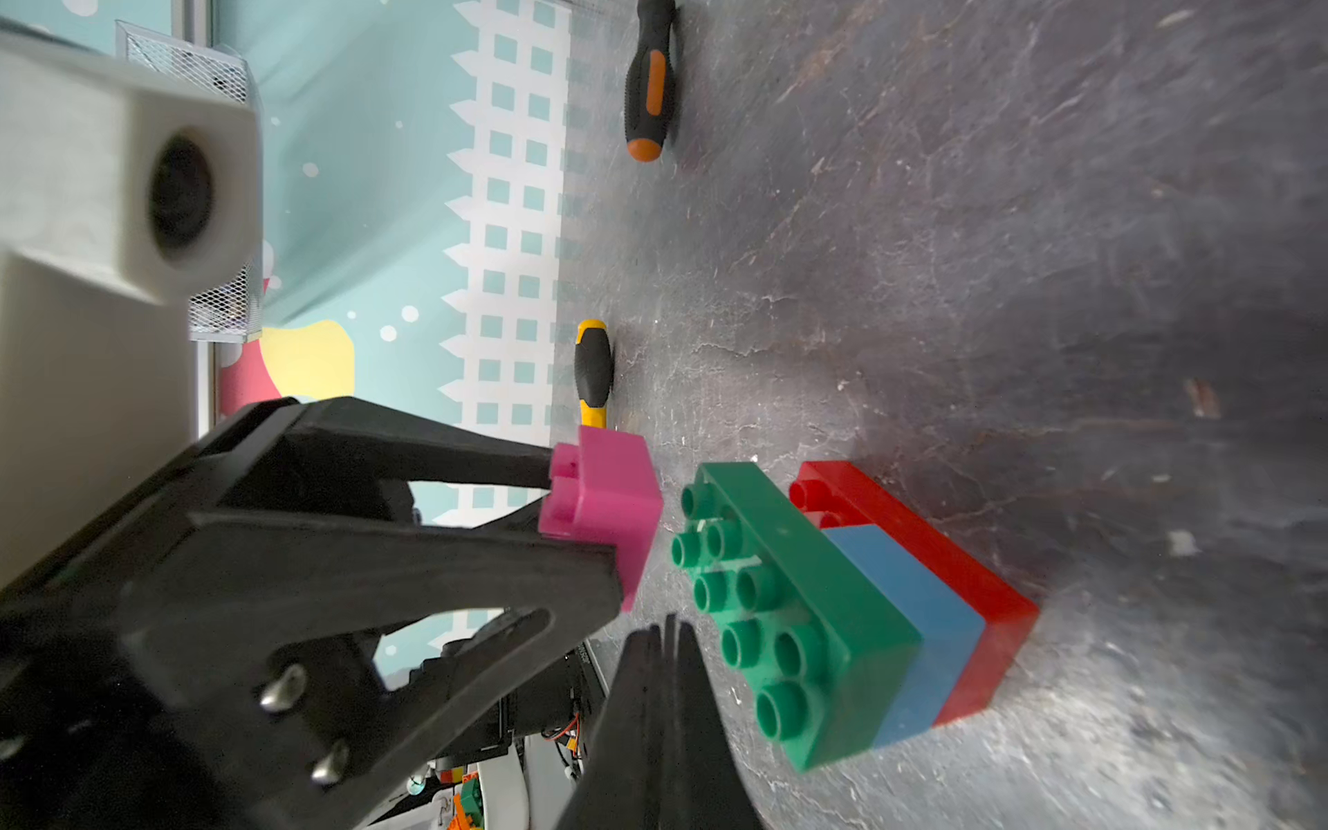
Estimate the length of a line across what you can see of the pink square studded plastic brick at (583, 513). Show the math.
Real span: about 2.7 cm
Edges: (542, 505), (656, 528)
Apparent span = sqrt((656 - 542)^2 + (528 - 505)^2) = 116 px
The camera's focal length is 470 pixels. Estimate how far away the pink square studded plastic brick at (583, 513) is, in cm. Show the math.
Distance = focal length * real span / apparent span = 470 * 2.7 / 116 = 10.9 cm
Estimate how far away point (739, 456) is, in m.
0.22
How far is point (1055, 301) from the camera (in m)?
0.10
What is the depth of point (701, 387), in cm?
25.7
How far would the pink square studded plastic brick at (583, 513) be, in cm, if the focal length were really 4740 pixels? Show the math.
Distance = focal length * real span / apparent span = 4740 * 2.7 / 116 = 110.3 cm
